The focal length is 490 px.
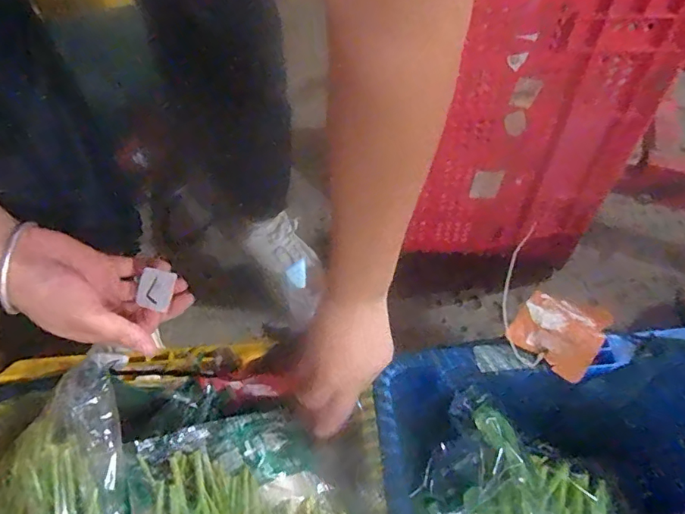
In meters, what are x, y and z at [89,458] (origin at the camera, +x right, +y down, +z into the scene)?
(-0.209, 0.167, 0.404)

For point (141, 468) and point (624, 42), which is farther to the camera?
point (624, 42)

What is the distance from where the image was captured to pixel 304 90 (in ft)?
1.016

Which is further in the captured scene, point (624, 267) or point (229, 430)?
point (624, 267)

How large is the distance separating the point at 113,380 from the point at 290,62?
338 millimetres

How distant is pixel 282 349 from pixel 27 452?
226 mm

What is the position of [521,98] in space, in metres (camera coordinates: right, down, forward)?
(0.211, -0.187, 0.574)

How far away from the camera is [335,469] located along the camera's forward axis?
431 mm

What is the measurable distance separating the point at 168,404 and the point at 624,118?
2.006 ft

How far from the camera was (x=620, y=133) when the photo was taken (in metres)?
0.619

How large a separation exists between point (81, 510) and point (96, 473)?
0.095 feet

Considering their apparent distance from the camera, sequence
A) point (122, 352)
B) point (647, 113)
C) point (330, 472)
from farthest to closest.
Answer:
1. point (647, 113)
2. point (122, 352)
3. point (330, 472)

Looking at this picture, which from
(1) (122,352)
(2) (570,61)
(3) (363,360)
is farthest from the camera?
(2) (570,61)

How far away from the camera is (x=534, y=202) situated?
727 millimetres

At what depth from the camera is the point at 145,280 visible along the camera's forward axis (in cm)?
37.0

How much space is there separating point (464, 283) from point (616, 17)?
47.5 cm

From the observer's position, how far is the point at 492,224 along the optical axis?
0.783 m

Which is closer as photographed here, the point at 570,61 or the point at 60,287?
the point at 60,287

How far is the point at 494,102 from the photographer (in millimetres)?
589

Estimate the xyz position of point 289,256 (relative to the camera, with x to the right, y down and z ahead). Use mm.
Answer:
(-87, -1, 802)

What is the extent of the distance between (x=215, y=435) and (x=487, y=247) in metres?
0.553

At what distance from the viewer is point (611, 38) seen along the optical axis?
1.632 feet

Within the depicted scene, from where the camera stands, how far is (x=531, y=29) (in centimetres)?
50.0
